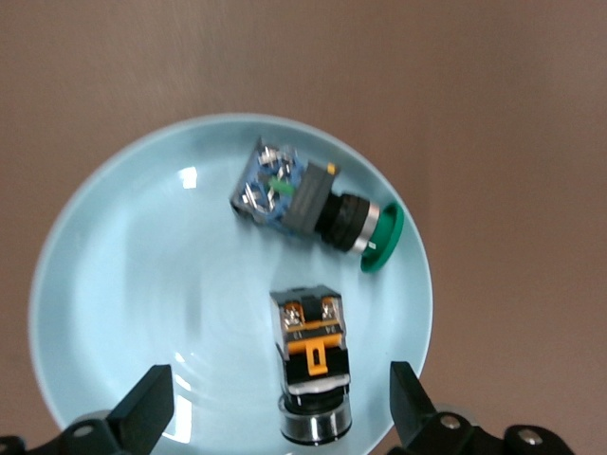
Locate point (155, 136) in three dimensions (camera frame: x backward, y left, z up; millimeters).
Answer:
(-182, 75, 47)

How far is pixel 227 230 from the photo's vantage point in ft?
0.609

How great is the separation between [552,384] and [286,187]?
0.671 feet

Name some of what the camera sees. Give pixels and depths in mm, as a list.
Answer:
- blue plate [115,285]: 174 mm
- orange switch [312,364]: 161 mm

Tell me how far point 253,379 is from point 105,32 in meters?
0.187

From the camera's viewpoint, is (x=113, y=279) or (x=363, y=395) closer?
(x=113, y=279)

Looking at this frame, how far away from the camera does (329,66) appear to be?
200mm

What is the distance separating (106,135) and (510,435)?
7.84 inches

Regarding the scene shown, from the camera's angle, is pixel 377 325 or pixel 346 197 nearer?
pixel 346 197

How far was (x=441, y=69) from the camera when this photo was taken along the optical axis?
213 mm

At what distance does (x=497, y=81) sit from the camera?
0.220m

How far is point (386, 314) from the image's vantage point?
199 millimetres

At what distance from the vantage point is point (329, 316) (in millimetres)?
166

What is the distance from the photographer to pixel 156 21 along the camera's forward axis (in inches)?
7.19

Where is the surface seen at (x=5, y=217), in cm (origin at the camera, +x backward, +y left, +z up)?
(-16.8, 13.9, 0.6)

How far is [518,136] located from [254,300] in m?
0.185

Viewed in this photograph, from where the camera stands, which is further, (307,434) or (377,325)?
(377,325)

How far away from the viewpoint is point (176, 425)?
179mm
